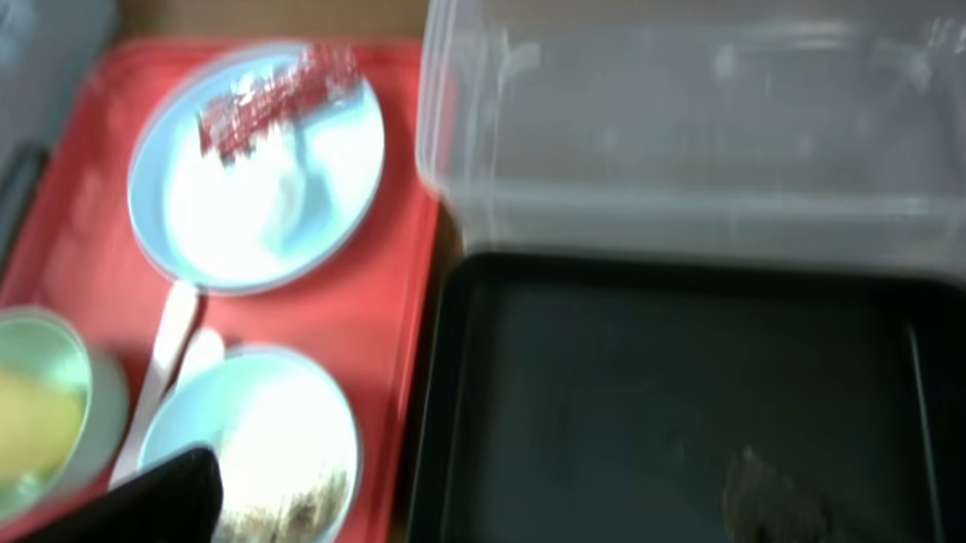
[request] Judging by the camera image, is 'the gripper is not to the right of the red foil wrapper' true or false?
[reply] false
[request] Which side of centre, left or right, is the only one the red foil wrapper is present in?
[reply] left
